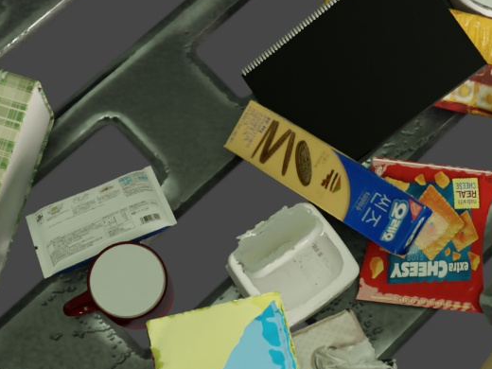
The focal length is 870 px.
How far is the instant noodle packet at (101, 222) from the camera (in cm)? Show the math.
Opposite edges: (33, 246), (163, 192)
Physical size: about 13.7 cm
Size in the image = sqrt((163 - 33)^2 + (246 - 192)^2) = 141 px
Distance = focal length * physical size / size in the image = 870 * 13.7 / 141 = 84.5 cm
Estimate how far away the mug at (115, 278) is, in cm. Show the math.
Opposite edges: (65, 303), (162, 302)
Physical size: about 9.2 cm
Size in the image = sqrt((162 - 65)^2 + (303 - 302)^2) = 97 px
Distance = focal length * physical size / size in the image = 870 * 9.2 / 97 = 82.5 cm
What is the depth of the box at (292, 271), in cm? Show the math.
Opposite edges: (243, 295), (334, 229)
Physical size: about 10.6 cm
Size in the image = sqrt((334 - 243)^2 + (295 - 229)^2) = 112 px
Distance = focal length * physical size / size in the image = 870 * 10.6 / 112 = 82.3 cm
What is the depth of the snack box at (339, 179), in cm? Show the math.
Opposite edges: (237, 121), (417, 235)
Physical size: about 20.8 cm
Size in the image = sqrt((417 - 237)^2 + (235 - 121)^2) = 213 px
Distance = focal length * physical size / size in the image = 870 * 20.8 / 213 = 85.0 cm
